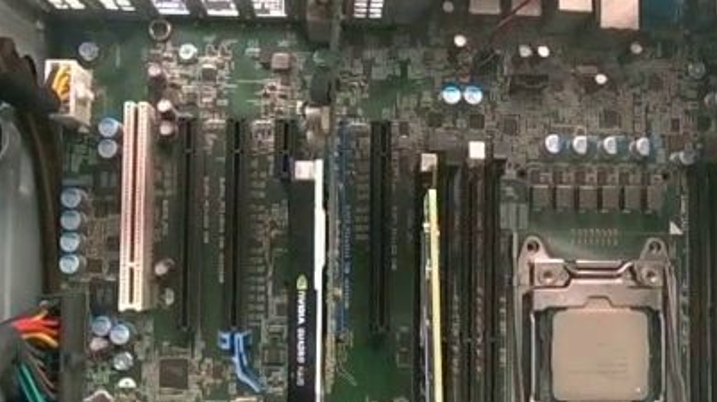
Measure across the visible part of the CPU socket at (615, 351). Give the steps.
True size ~ 7.3 cm
Opposite edges: (515, 355), (678, 350)
Size in pixels = sqrt((678 - 515)**2 + (355 - 350)**2) = 163 px
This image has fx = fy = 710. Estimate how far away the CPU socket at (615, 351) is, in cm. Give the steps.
Depth = focal length * true size / size in pixels = 710 * 7.3 / 163 = 31.8 cm
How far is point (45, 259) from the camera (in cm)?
29.5
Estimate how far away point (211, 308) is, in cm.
30.1
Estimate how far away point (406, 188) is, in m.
0.311
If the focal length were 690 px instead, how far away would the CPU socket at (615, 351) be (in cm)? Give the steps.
Depth = focal length * true size / size in pixels = 690 * 7.3 / 163 = 30.9 cm
